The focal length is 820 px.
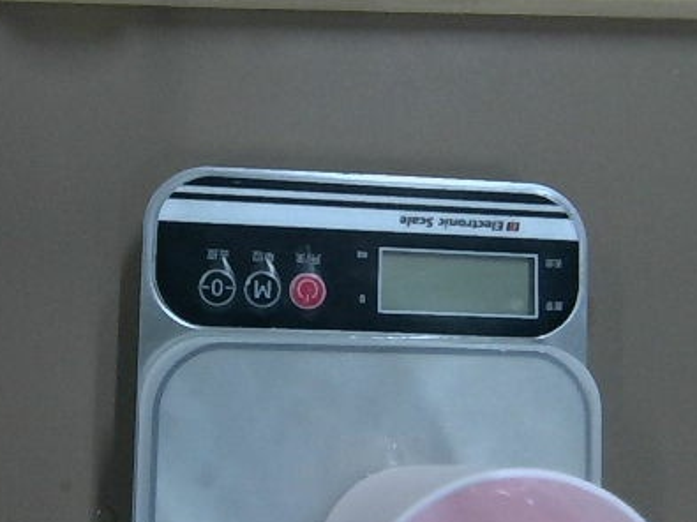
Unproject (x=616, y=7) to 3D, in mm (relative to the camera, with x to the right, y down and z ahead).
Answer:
(105, -99, 334)

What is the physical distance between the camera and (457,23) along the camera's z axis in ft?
1.094

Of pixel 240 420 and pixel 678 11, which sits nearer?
pixel 240 420

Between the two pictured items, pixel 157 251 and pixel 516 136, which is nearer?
pixel 157 251

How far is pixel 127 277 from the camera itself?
300 mm

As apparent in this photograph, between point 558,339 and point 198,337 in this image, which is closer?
point 198,337

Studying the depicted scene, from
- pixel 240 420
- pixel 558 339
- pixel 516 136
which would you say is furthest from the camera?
pixel 516 136

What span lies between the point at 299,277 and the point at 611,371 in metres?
0.137

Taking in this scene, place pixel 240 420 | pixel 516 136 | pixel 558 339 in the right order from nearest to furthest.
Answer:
pixel 240 420 < pixel 558 339 < pixel 516 136

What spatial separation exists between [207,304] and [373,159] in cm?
9.4

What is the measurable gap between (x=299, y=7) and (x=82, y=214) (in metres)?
0.113

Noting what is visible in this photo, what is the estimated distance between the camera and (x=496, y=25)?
1.104ft

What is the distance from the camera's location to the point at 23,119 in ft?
0.979

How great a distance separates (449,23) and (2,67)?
0.173 metres

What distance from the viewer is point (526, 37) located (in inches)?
13.34

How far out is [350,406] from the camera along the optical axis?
27.3 centimetres

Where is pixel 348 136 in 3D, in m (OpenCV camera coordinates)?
(0.000, -0.048, 0.320)

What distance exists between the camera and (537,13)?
1.085ft

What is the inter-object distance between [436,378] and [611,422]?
0.296 ft

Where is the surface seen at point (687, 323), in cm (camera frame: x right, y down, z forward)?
(13.5, 2.5, 34.0)

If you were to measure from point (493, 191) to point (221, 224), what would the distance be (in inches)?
3.79

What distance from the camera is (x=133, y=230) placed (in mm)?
302

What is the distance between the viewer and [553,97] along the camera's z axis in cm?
33.9
